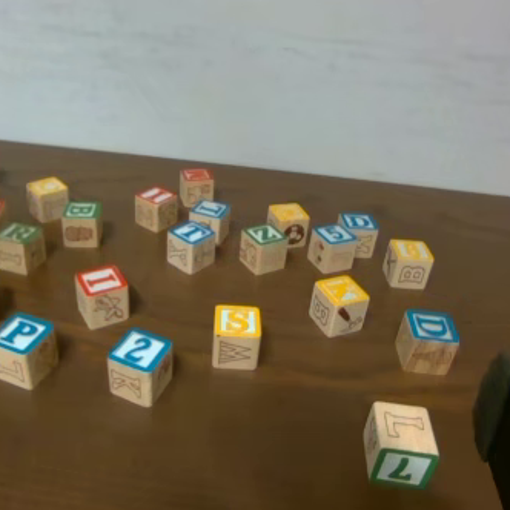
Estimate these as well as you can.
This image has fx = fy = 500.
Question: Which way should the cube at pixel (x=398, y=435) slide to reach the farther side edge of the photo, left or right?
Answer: Left

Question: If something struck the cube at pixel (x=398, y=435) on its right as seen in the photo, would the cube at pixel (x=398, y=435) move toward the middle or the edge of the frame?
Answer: The middle

